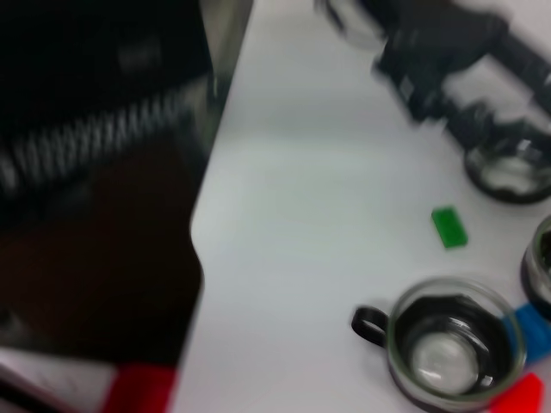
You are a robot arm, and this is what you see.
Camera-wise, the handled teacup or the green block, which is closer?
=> The handled teacup.
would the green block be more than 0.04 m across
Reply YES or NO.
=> NO.
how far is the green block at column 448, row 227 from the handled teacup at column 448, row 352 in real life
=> Around 0.099 m.
